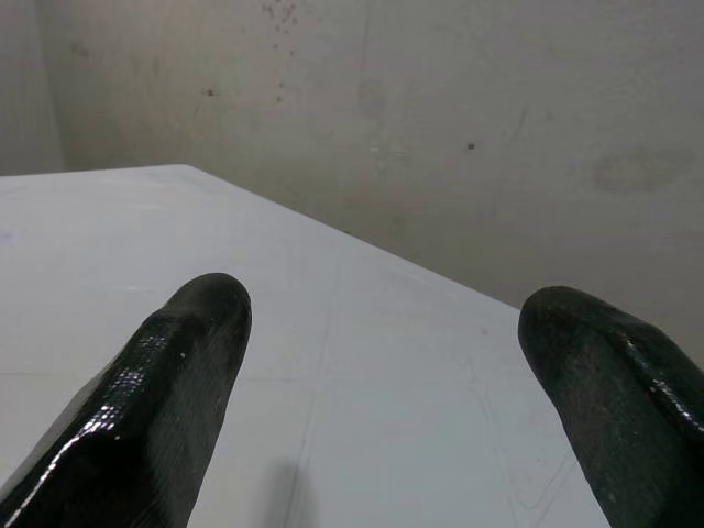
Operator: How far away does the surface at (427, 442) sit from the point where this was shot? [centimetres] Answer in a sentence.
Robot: The z-distance from the camera to the surface at (427, 442) is 25.8 centimetres.
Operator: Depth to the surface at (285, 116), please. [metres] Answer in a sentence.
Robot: The surface at (285, 116) lies at roughly 0.769 metres from the camera.
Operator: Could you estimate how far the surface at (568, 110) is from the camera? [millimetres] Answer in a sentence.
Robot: Measured from the camera, the surface at (568, 110) is 458 millimetres away.
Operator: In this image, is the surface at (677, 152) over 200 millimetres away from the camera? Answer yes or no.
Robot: yes
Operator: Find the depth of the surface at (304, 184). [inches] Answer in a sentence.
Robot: From the viewpoint of this photo, the surface at (304, 184) is 30.7 inches away.
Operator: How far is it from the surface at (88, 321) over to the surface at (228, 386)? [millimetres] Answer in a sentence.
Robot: Going straight from the surface at (88, 321) to the surface at (228, 386) covers 292 millimetres.
